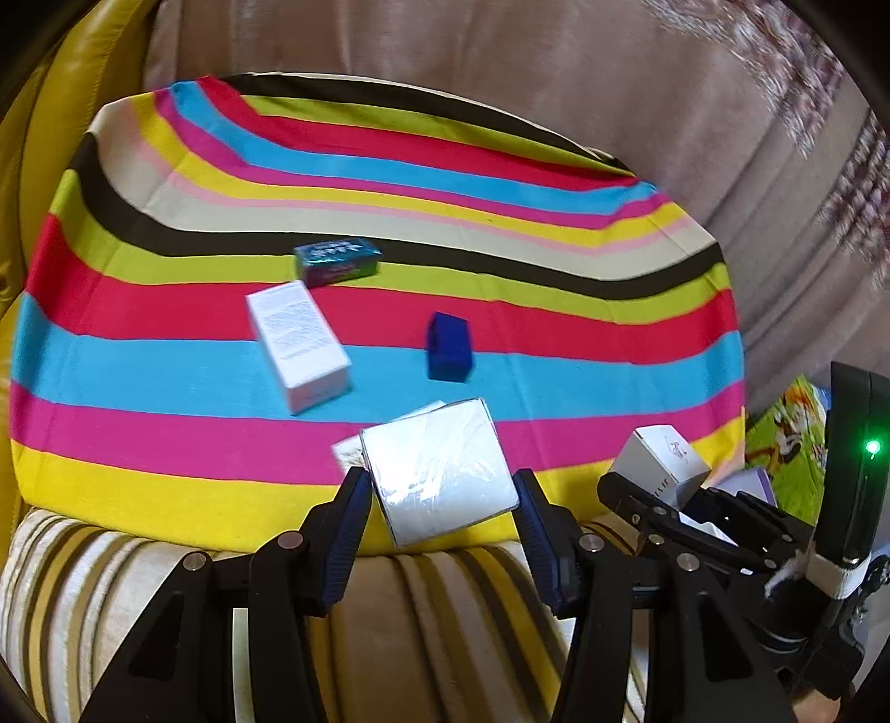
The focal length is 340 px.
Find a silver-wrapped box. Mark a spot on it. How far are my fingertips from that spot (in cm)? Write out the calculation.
Where the fingertips would meet: pixel (437, 475), depth ≈ 13.1 cm
Silver-wrapped box: pixel (440, 473), depth ≈ 10.2 cm
Ahead = object depth - fingertip depth = 10.2 - 13.1 = -2.9 cm
Right of the fingertips ≈ 0.1 cm
Down from the fingertips ≈ -0.8 cm
Total distance = sqrt(ahead^2 + right^2 + down^2) = sqrt((-2.9)^2 + 0.1^2 + (-0.8)^2) = 3.0 cm
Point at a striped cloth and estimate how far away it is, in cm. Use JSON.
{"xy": [167, 423], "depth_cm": 17.3}
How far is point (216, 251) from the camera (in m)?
0.269
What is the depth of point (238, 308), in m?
0.240
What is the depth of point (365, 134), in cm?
44.1
